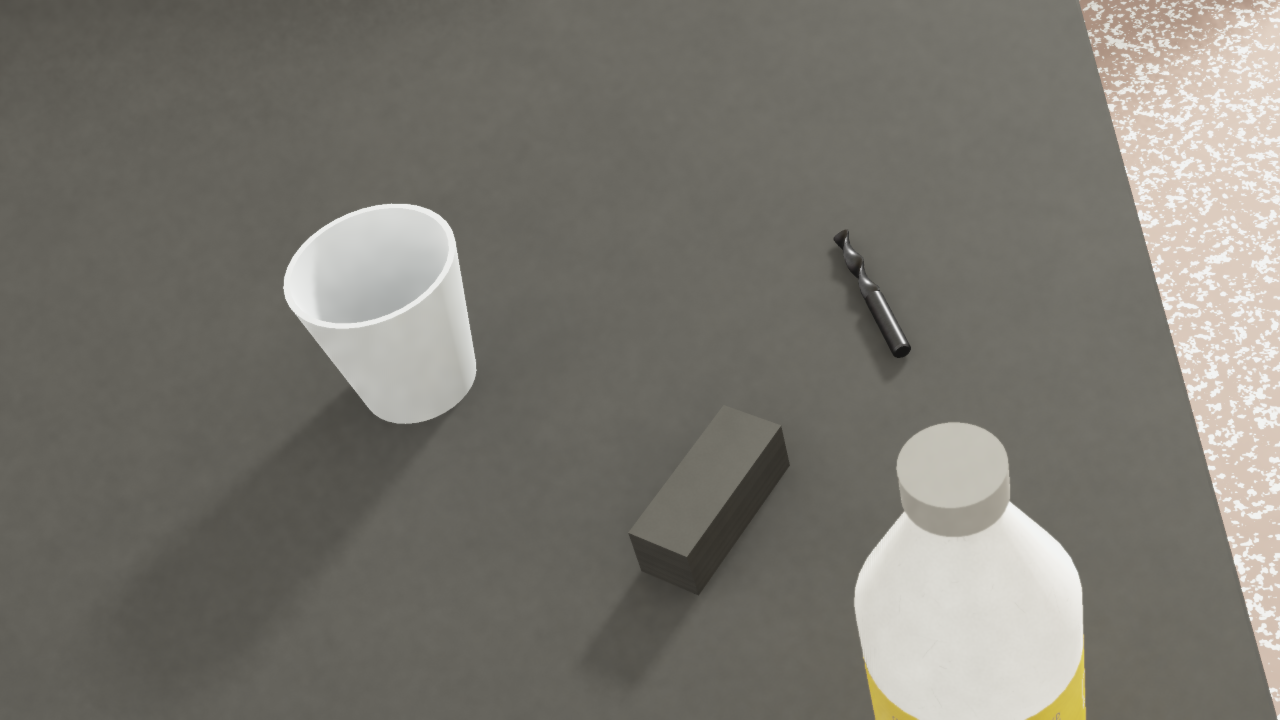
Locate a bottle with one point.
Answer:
(968, 595)

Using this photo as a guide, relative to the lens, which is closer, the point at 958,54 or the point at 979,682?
the point at 979,682

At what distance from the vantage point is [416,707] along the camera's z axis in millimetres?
690

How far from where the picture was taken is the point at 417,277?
0.813m

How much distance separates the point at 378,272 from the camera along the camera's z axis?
812mm

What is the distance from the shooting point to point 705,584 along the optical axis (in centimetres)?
70.2

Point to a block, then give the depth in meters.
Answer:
(710, 499), 0.698 meters

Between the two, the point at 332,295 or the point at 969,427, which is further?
the point at 332,295

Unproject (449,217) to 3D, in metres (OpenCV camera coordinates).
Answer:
(-0.102, -0.076, 0.902)

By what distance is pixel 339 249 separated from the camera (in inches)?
31.38

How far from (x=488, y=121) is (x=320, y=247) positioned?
194 mm

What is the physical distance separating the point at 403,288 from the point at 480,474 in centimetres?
10.8

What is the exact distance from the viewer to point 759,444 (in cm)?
71.3

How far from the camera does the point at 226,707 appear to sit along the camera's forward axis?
71.0 cm

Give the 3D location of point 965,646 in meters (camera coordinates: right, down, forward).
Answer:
(0.092, 0.081, 0.475)

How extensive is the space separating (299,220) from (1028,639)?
562mm

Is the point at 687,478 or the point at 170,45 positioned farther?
the point at 170,45

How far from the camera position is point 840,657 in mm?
665
